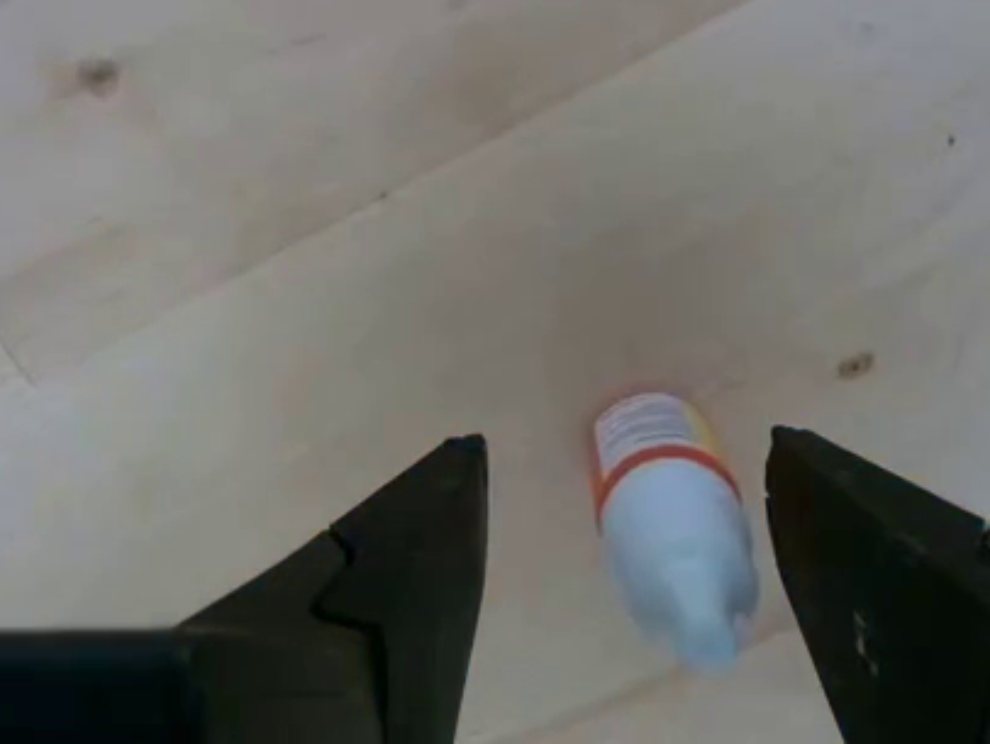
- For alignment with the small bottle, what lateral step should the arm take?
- 0.4 centimeters to the right
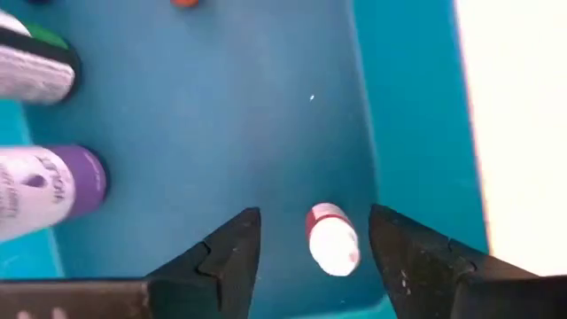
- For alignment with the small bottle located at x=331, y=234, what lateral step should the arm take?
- 0.6 centimeters to the right
